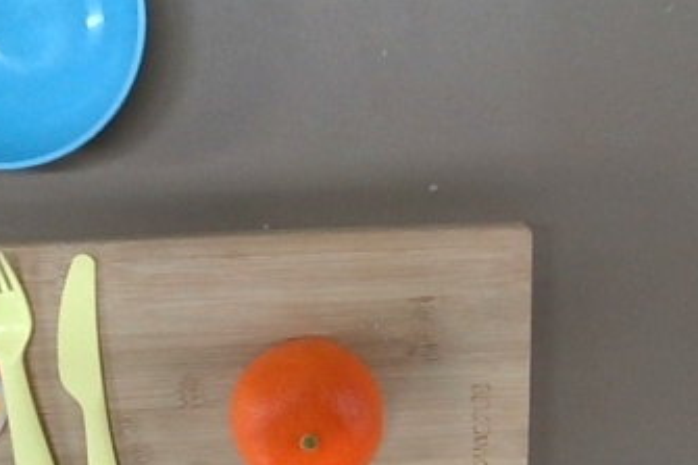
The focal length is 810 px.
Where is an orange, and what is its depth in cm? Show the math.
Position in the image: (307, 403)
Edges: (232, 413), (382, 413)
Apparent size = 382 - 232 = 150 px
Actual size ≈ 7.1 cm
Distance = focal length * actual size / apparent size = 810 * 7.1 / 150 = 38.3 cm
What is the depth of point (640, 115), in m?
0.417
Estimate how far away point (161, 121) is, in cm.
40.9
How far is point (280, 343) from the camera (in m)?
0.421
